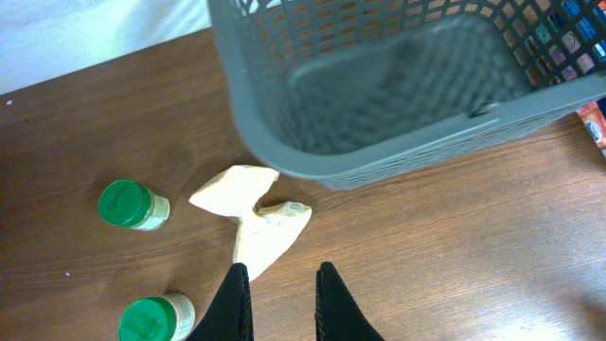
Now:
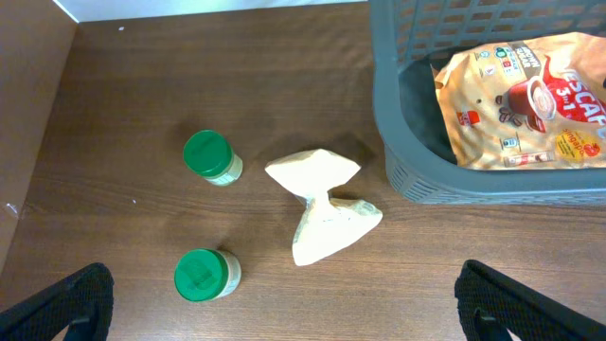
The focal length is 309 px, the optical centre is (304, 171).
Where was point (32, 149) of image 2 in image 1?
out of view
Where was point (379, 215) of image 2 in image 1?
[308, 211]
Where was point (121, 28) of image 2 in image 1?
[9, 102]
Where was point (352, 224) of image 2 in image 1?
[283, 227]
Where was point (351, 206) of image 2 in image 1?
[278, 210]
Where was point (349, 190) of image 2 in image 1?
[277, 196]
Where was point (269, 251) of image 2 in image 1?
[216, 279]
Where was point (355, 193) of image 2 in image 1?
[283, 196]
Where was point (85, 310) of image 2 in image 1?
on the gripper
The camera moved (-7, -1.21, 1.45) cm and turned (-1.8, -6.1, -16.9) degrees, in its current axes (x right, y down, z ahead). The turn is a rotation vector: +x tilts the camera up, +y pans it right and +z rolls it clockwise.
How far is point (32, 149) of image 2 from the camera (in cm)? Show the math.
Match in image 1: out of view, so can't triangulate
Depth by eye ~ 57.3 cm
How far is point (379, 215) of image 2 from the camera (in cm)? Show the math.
Match in image 1: (308, 211)
Lens distortion: small
With the camera's turn undone = (308, 211) rotated by (1.8, 6.1, 16.9) degrees = (330, 206)
Shift in x = 330 - 379 = -49 px
Pixels from centre = 330 - 304 = 26 px
Depth = (focal length * move right - pixels from centre * move ahead) / shift = (309 * (-7) - 26 * 1.45) / (-49) = (-2163 - 37.7) / (-49) = -2200.7 / (-49) = 44.9 cm
